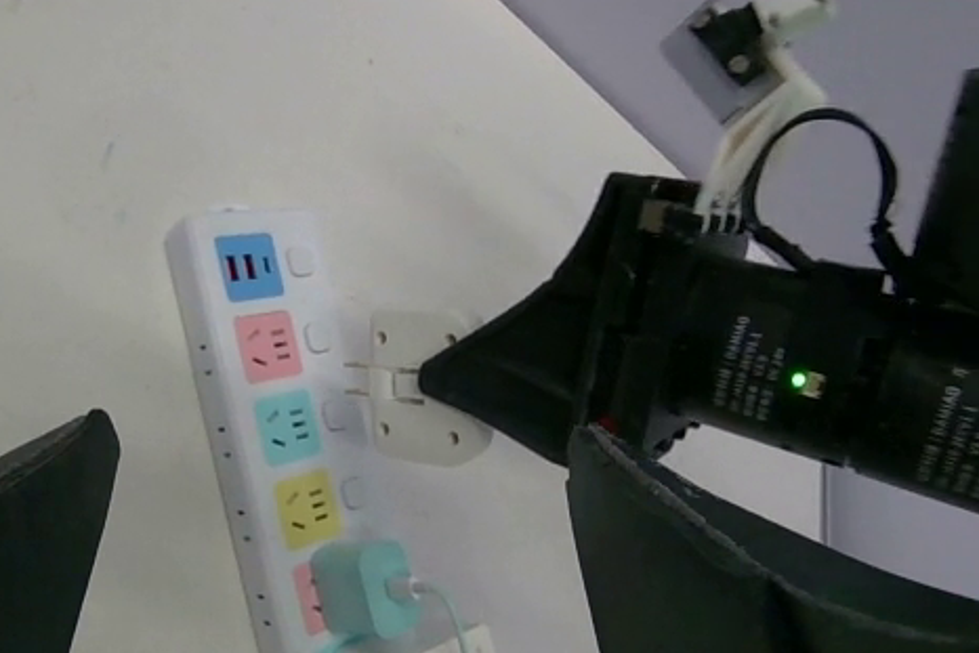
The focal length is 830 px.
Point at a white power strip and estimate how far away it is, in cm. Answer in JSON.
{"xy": [293, 452], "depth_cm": 41.2}
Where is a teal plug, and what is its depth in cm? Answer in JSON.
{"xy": [353, 570], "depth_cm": 37.7}
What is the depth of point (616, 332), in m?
0.269
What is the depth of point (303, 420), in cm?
42.0
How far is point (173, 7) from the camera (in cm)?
46.0
